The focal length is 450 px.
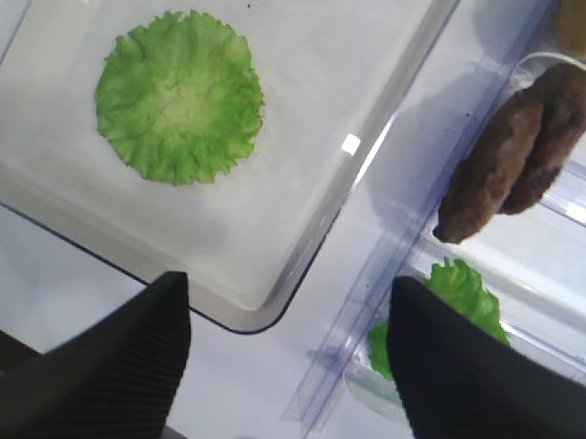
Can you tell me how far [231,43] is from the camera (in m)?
0.30

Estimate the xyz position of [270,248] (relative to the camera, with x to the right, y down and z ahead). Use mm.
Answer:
(-18, 31, 320)

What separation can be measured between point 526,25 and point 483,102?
0.06 metres

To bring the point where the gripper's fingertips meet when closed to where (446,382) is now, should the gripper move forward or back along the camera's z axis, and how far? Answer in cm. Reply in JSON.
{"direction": "back", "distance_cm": 3.9}

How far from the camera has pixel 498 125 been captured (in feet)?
0.76

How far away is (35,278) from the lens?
33.4 cm

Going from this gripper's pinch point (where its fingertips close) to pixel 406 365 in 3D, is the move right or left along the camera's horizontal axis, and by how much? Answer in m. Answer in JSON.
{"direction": "right", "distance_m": 0.027}

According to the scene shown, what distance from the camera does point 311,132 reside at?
1.031ft

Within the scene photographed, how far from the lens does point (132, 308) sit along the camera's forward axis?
0.09 metres

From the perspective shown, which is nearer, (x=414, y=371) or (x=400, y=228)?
(x=414, y=371)

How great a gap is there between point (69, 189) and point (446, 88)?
0.28 metres

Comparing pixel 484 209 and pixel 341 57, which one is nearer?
pixel 484 209

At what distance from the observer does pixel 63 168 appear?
330mm

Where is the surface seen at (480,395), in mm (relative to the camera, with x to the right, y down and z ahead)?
(28, 29, 69)

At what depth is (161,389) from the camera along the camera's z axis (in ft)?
0.33

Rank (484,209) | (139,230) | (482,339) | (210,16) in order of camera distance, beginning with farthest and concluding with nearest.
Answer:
(139,230), (210,16), (484,209), (482,339)

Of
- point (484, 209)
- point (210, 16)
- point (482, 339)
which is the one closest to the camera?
point (482, 339)

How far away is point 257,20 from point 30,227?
0.22 metres

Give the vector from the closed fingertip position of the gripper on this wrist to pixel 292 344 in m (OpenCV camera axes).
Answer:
(-0.002, 0.075, 0.201)

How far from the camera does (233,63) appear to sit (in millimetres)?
299

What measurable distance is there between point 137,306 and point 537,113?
0.686 feet

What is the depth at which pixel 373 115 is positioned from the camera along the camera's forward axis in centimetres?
31.2

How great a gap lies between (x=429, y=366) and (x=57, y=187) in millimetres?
316

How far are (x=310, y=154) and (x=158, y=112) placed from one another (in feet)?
0.35

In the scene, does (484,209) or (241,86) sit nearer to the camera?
(484,209)

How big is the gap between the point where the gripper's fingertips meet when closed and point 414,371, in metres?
0.04

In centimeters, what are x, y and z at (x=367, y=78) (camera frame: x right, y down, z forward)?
(5.0, -8.8, 31.0)
